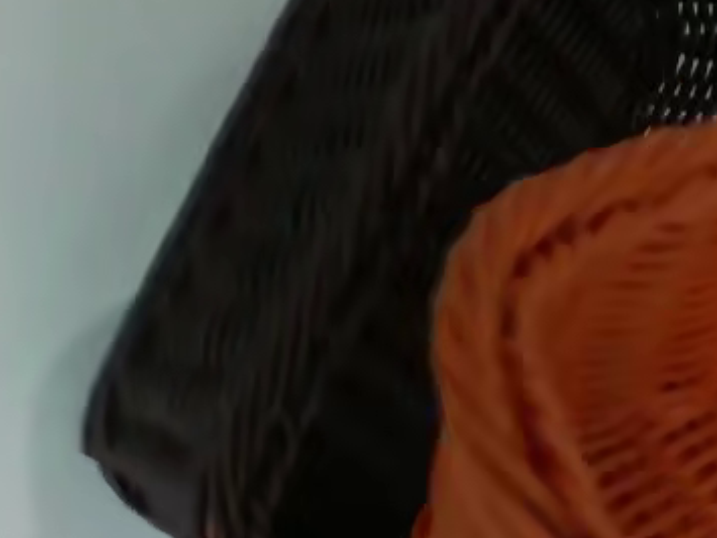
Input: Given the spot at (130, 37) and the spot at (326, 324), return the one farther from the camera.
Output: spot at (130, 37)
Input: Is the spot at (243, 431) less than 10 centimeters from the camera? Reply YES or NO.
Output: NO
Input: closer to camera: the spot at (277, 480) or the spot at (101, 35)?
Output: spot at (277, 480)
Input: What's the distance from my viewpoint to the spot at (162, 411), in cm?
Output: 28.9
